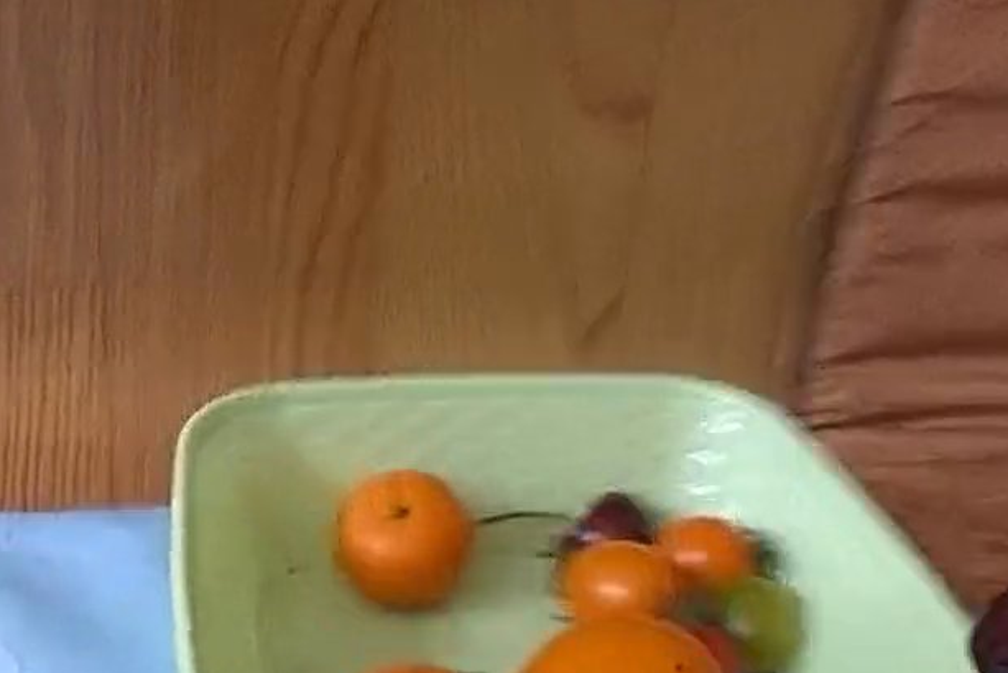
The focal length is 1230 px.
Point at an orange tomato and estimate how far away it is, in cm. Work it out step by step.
Pixel: (405, 532)
Opposite edges: (334, 540), (472, 540)
Apparent span = 472 − 334 = 138 px
Physical span ≈ 3.7 cm
Distance from the camera = focal length × physical span ÷ apparent span = 1230 × 3.7 ÷ 138 = 33.0 cm
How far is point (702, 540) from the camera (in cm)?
33.5
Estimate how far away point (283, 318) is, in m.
0.397
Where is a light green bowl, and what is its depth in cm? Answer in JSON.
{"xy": [870, 650], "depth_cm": 30.0}
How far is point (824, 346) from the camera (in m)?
0.452
